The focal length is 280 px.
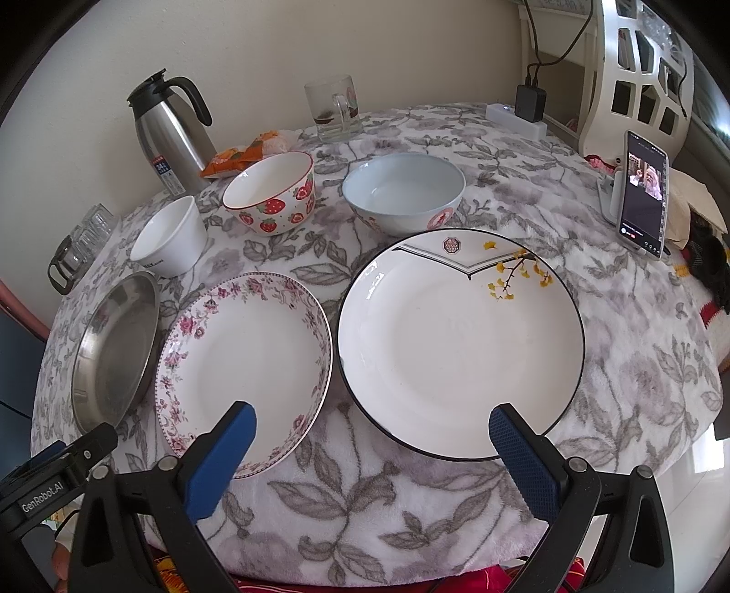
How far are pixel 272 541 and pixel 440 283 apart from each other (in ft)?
0.813

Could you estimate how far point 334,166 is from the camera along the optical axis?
1.173 ft

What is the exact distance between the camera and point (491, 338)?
0.201 meters

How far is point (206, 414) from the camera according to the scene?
0.676 ft

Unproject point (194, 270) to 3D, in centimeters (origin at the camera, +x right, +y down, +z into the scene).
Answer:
(-22.8, -6.6, 30.7)

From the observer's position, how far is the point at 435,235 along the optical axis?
0.748 feet

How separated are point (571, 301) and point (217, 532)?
0.337 metres

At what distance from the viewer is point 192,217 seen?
0.283 metres

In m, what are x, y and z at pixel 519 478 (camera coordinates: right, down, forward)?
(0.050, 0.052, 0.073)

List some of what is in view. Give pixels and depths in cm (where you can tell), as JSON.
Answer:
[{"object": "floral plate", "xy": [247, 365], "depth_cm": 22.4}, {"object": "thermos", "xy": [169, 132], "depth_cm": 31.3}, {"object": "blue bowl", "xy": [404, 192], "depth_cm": 26.7}, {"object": "black-rimmed plate", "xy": [461, 347], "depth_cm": 20.3}, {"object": "white square bowl", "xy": [167, 237]}, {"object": "phone", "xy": [643, 196]}]

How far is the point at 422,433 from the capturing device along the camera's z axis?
162 millimetres

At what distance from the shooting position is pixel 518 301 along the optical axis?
0.685ft

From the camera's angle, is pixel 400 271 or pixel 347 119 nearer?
pixel 400 271

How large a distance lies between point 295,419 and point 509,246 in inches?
8.72

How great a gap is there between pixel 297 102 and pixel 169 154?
285 millimetres

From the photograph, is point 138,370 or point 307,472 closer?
point 307,472

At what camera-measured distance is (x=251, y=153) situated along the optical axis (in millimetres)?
387
